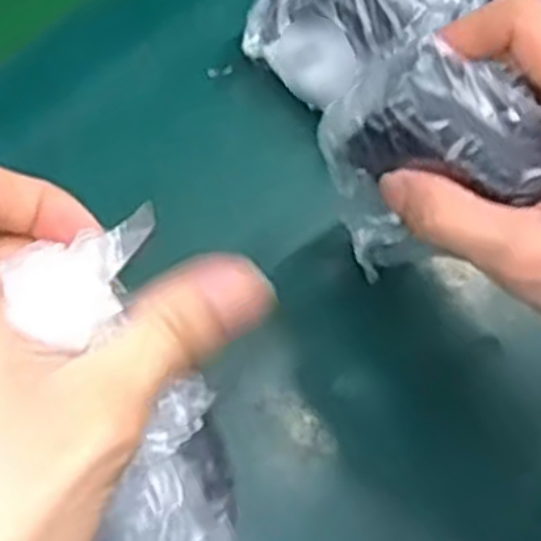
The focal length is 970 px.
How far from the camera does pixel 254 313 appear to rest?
26.2cm

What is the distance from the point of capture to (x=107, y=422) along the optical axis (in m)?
0.227

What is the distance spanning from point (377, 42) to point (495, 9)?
130 millimetres

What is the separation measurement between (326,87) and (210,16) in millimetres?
71

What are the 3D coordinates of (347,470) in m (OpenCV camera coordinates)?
(0.028, 0.077, 0.389)

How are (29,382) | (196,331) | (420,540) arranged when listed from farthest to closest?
1. (420,540)
2. (196,331)
3. (29,382)

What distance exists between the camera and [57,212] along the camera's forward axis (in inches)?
10.42

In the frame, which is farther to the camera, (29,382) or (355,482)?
(355,482)

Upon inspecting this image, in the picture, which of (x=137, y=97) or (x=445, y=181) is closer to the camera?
(x=445, y=181)

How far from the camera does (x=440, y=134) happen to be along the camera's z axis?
334 millimetres

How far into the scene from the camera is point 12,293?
8.89 inches

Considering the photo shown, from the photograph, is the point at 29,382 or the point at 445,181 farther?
the point at 445,181

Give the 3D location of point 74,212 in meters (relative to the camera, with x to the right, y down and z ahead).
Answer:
(-0.055, -0.016, 0.266)

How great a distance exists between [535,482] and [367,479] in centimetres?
6.6

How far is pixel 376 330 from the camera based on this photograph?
42.3cm

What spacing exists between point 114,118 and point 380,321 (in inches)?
5.87

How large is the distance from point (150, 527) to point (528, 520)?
18.9 centimetres

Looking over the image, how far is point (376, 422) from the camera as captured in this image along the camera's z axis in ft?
1.324

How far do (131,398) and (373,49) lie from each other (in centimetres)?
26.6

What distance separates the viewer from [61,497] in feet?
0.701

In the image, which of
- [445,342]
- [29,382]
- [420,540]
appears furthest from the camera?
[445,342]

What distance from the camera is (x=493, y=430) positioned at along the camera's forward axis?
0.411m

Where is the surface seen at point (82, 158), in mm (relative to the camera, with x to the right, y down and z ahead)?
(-86, -51, 433)
